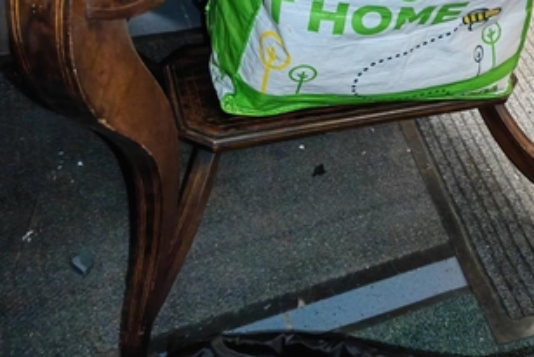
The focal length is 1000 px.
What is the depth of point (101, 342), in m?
1.624
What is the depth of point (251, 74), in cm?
147.2
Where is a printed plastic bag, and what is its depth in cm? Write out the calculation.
Position in the image: (360, 32)
Opposite edges: (211, 35), (527, 25)
Apparent span = sqrt((527 - 211)^2 + (35 - 25)^2) = 316 px
Actual span: about 46.8 cm
Distance from the camera = focal length * actual span / apparent span = 1000 * 46.8 / 316 = 148.1 cm
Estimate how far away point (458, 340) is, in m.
1.721
